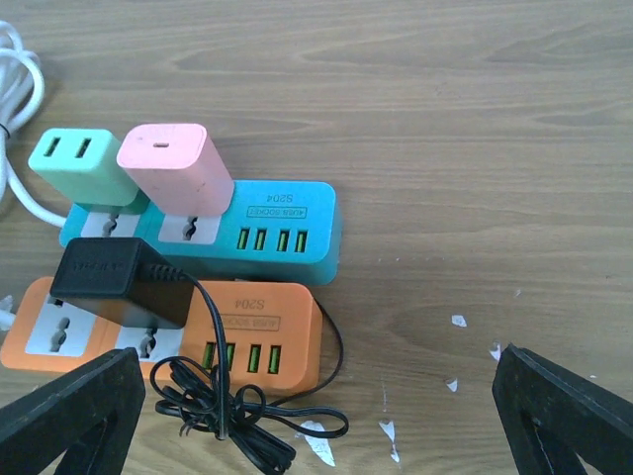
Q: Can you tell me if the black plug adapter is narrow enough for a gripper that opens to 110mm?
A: yes
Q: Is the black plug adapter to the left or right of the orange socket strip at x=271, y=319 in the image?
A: left
